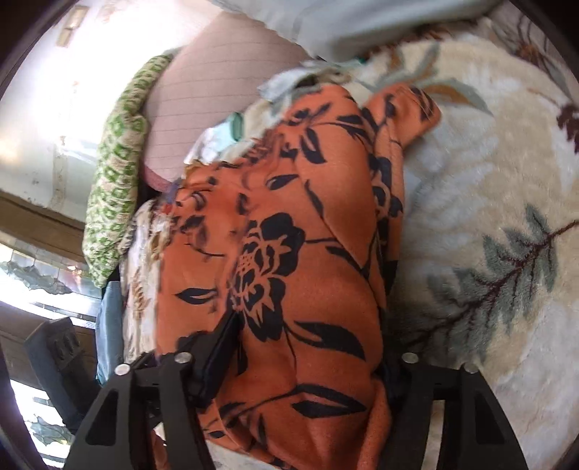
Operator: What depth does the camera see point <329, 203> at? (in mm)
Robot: 92
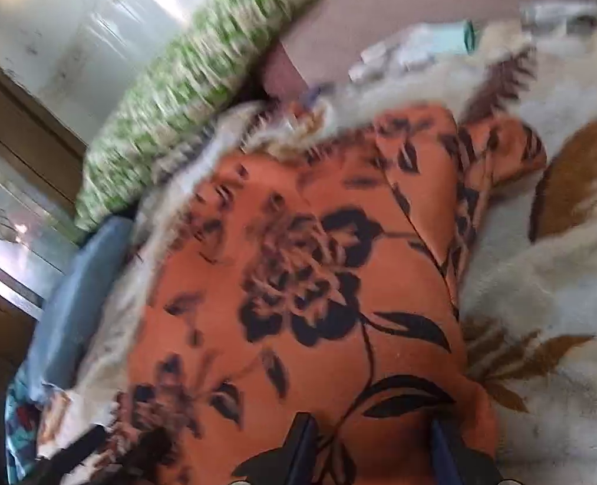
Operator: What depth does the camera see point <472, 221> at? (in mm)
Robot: 150
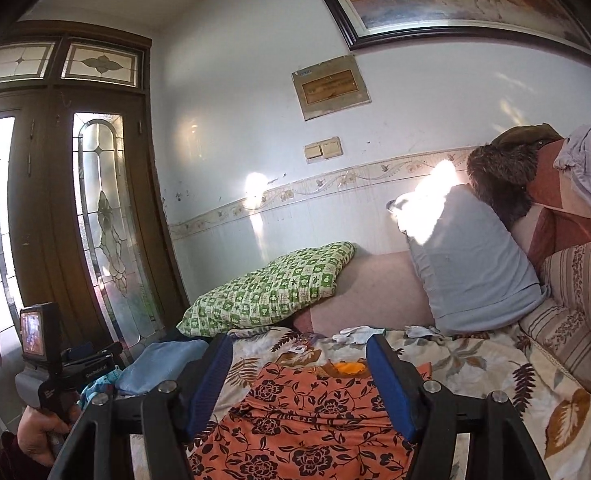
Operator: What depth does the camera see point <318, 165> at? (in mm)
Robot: 1119
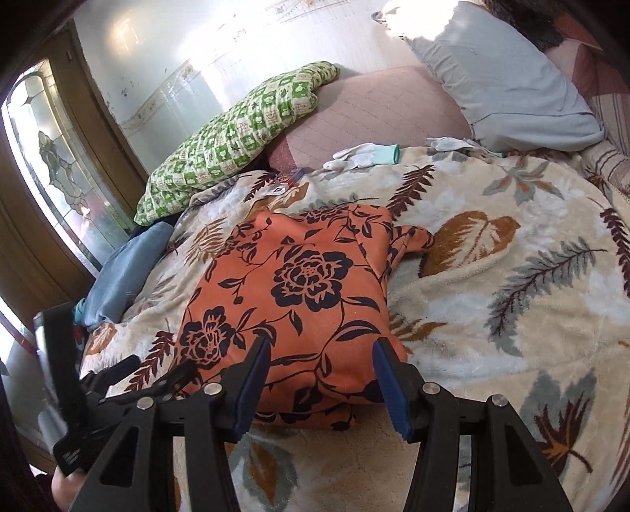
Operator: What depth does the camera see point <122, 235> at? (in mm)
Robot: 915
